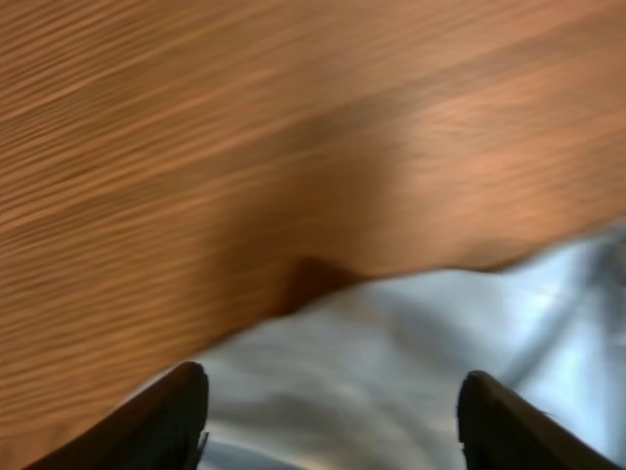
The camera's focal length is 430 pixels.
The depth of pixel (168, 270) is 0.183 m.
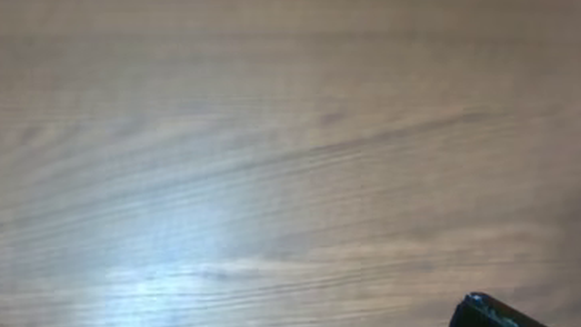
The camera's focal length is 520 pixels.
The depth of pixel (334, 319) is 0.427 m.
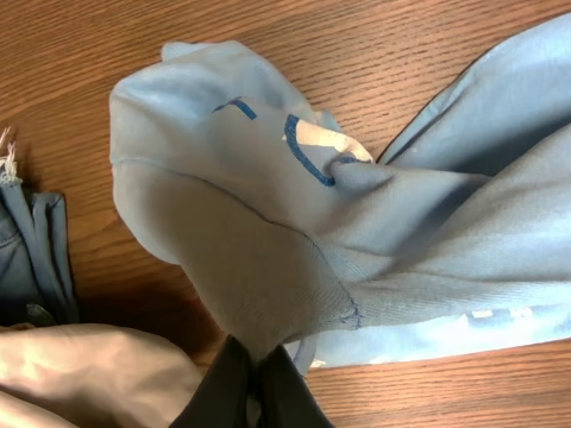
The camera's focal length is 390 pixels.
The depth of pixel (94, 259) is 0.284 m.
